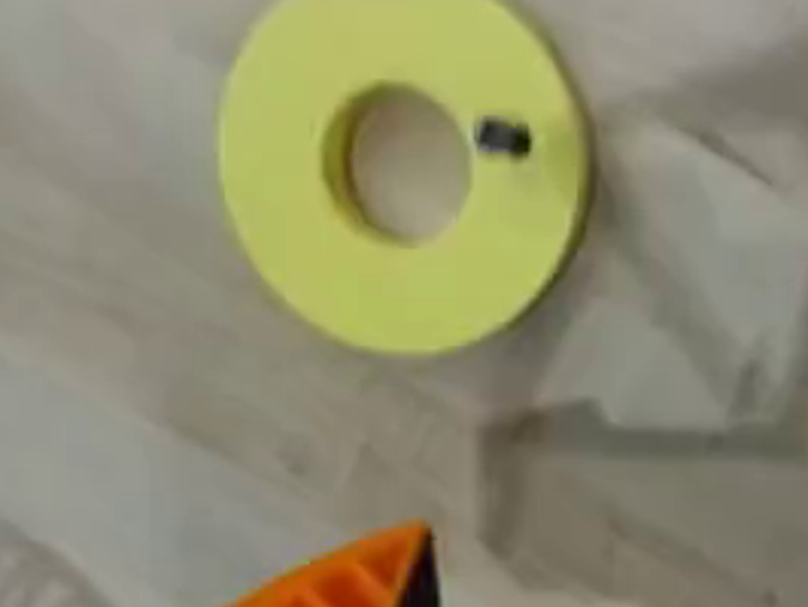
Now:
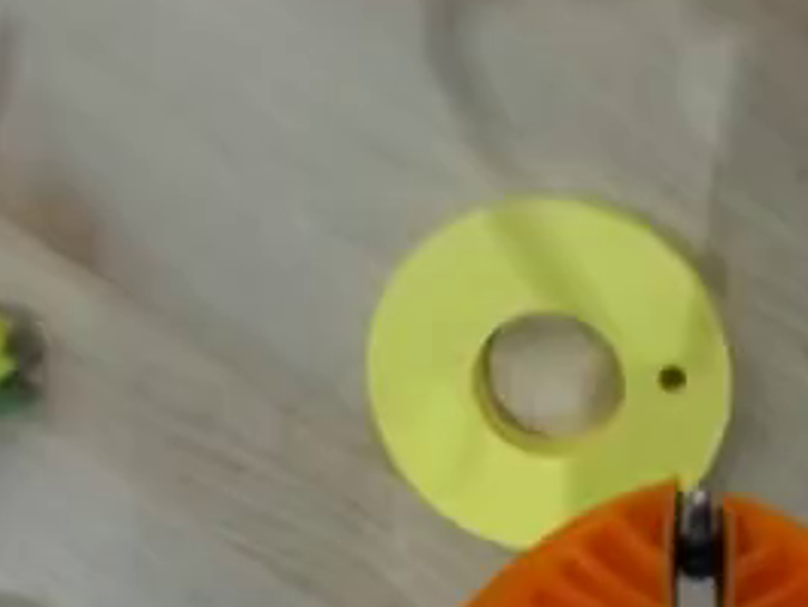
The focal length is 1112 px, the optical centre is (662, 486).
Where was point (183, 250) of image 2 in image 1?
[49, 100]
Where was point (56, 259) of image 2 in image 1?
out of view
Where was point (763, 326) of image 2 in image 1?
[615, 97]
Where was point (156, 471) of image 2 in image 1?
[49, 334]
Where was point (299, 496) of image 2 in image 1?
[185, 342]
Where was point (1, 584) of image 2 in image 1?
out of view
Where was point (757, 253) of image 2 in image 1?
[596, 20]
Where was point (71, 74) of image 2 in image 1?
out of view
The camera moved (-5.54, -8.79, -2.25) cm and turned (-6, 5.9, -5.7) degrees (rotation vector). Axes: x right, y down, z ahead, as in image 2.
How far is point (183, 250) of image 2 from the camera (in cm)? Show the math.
In image 1: (49, 100)
Lens distortion: small
Without the rotation = (49, 100) rotated by (6, -5.9, 5.7) degrees = (-91, -140)
Shift in y = -140 - 250 = -390 px
Pixels from centre = -140 - 486 = -626 px
Depth = (focal length * move down - pixels from centre * move ahead) / shift = (1112 * (-8.79) - (-626) * (-2.25)) / (-390) = (-9774.48 - 1408.5) / (-390) = -11182.98 / (-390) = 28.7 cm
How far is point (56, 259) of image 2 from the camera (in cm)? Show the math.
In image 1: out of view, so can't triangulate
Estimated depth ~ 28.7 cm
